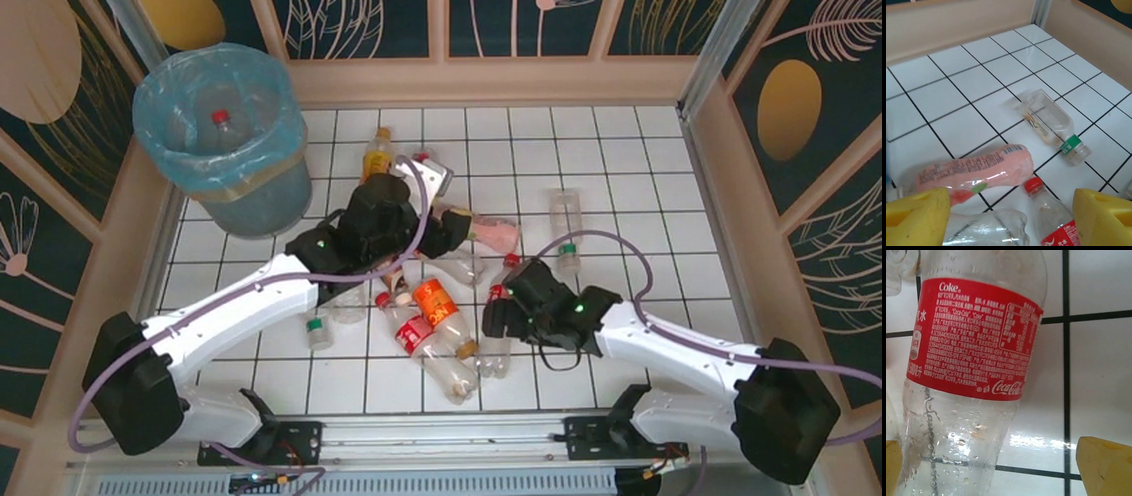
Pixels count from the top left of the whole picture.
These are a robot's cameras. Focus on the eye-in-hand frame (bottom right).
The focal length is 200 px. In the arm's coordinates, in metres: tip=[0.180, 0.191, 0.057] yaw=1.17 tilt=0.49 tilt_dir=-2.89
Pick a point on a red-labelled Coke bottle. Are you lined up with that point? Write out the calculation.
Red-labelled Coke bottle: at (973, 342)
Spot straight below the gripper: (1008, 421)
Offset right in the picture: about -0.001 m
Offset up in the picture: about 0.048 m
Picture right, in the arm's axes = (cos(yaw), sin(yaw)) = (cos(1.17), sin(1.17)) = (0.390, 0.921)
Picture up, in the arm's axes = (-sin(yaw), cos(yaw)) = (-0.921, 0.390)
Move = offset right * picture right + offset up * picture up = -0.001 * (0.390, 0.921) + 0.048 * (-0.921, 0.390) = (-0.045, 0.018) m
New position = tip + move = (0.180, 0.191) + (-0.045, 0.018) = (0.135, 0.209) m
Length of the move = sqrt((-0.045)^2 + 0.018^2) = 0.048 m
Lined up (within 0.02 m)? 0.048 >= 0.02, so no
